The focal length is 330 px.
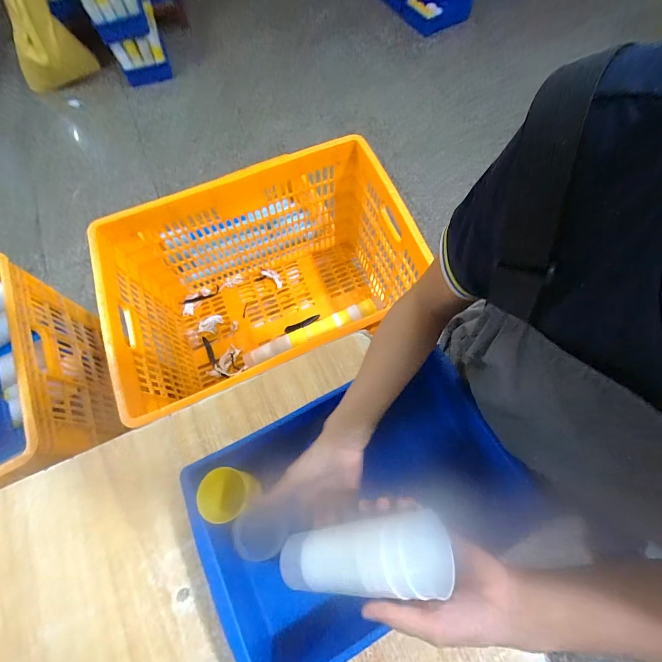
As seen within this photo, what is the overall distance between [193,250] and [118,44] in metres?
1.492

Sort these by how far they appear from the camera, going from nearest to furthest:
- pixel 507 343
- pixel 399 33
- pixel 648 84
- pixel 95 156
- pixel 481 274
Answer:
1. pixel 648 84
2. pixel 507 343
3. pixel 481 274
4. pixel 95 156
5. pixel 399 33

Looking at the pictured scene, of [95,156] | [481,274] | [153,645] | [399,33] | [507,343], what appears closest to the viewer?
[507,343]

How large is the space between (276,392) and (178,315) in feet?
1.912

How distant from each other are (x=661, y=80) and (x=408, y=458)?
452 millimetres

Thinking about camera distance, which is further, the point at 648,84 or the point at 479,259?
the point at 479,259

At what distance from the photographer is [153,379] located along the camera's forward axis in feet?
2.319

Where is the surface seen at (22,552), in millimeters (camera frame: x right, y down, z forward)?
(-449, 322, 479)

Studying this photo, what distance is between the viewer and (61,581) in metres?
0.470

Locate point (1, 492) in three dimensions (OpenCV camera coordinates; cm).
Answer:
(-50.4, 24.7, 50.5)

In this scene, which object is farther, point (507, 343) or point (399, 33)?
point (399, 33)

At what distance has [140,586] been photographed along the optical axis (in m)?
0.470

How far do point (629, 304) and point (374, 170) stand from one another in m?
0.641

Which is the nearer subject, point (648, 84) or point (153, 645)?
point (648, 84)

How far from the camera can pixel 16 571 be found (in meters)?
0.472

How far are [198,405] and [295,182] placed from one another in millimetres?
575

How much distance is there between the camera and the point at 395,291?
894 millimetres

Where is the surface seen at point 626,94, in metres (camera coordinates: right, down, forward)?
(0.156, -0.125, 0.174)

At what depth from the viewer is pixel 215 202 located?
2.468 feet

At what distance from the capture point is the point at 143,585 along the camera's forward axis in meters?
0.470

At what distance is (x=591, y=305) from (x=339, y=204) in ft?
2.693

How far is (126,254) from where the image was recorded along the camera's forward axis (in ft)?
2.515

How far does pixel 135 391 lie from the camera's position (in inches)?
24.31
